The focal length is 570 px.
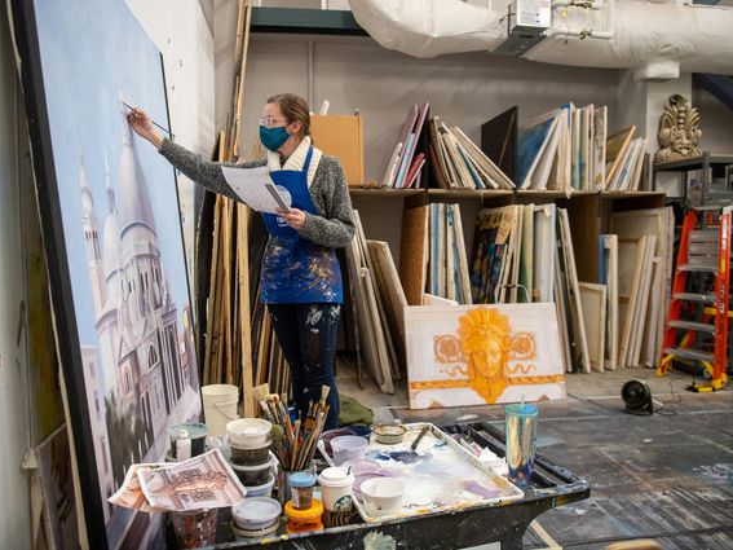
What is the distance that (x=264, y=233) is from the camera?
308cm

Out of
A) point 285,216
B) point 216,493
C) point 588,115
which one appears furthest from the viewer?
point 588,115

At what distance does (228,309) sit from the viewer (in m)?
2.70

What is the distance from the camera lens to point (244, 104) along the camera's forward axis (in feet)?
12.9

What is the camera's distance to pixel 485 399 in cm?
310

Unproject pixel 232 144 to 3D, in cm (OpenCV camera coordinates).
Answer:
(-71, -69, 298)

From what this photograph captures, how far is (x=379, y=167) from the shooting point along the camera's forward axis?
415 cm

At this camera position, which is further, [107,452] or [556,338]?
[556,338]

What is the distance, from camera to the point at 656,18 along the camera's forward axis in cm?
369

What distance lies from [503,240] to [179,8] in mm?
2290

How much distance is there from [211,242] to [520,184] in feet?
6.85

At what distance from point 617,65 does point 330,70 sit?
6.45 ft

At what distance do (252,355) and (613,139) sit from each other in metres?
3.01

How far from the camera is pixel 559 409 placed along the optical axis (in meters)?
3.01

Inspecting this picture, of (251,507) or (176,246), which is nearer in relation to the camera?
(251,507)

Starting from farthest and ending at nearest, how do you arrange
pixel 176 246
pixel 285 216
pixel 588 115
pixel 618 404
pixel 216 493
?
pixel 588 115
pixel 618 404
pixel 176 246
pixel 285 216
pixel 216 493

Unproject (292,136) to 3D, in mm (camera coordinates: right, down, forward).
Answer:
(-239, -448, 1832)

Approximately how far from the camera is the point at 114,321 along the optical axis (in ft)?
3.96

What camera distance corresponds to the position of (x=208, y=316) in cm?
281

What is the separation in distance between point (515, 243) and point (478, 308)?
0.72 m

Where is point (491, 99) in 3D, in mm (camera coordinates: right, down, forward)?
(939, -1317, 4261)

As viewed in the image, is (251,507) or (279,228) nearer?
(251,507)

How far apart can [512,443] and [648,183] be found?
3.42 metres
